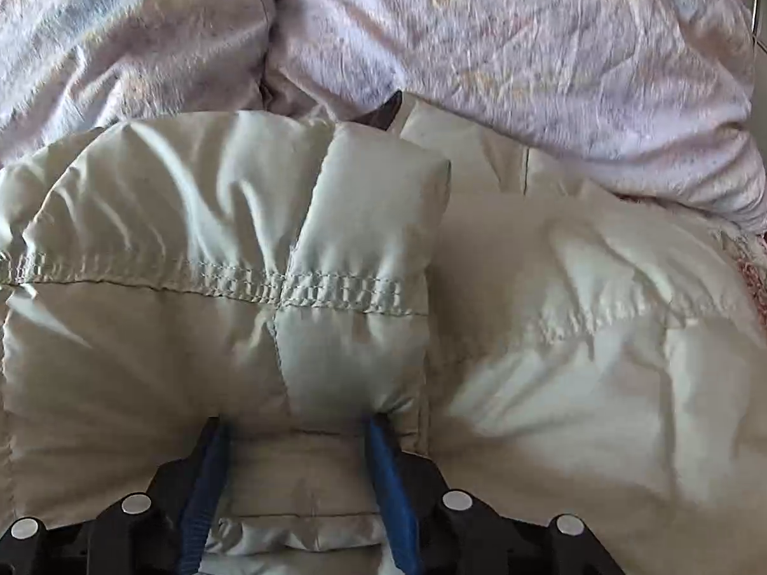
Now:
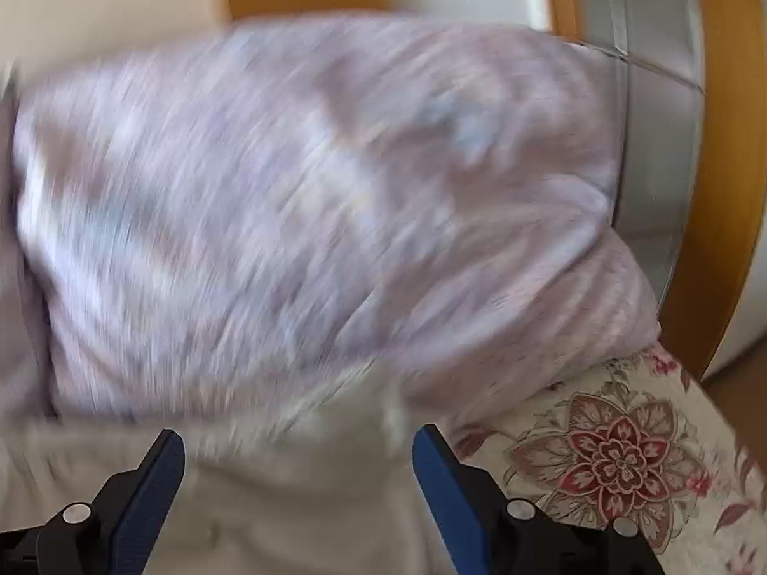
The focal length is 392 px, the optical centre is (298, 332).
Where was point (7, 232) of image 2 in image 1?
out of view
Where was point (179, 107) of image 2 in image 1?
out of view
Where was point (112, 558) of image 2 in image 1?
on the gripper
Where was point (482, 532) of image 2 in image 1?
on the gripper
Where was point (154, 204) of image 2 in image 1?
out of view
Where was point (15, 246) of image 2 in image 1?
out of view
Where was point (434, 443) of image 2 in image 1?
on the gripper
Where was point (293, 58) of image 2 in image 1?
out of view
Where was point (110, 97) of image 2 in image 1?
out of view
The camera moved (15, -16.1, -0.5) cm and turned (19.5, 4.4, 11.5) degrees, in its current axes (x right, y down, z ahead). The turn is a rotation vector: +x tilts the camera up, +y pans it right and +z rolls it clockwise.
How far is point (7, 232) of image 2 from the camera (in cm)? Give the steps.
In image 1: out of view, so can't triangulate
Depth ~ 25.9 cm
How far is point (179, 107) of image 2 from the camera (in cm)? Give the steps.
In image 1: out of view, so can't triangulate
Depth ~ 23.2 cm
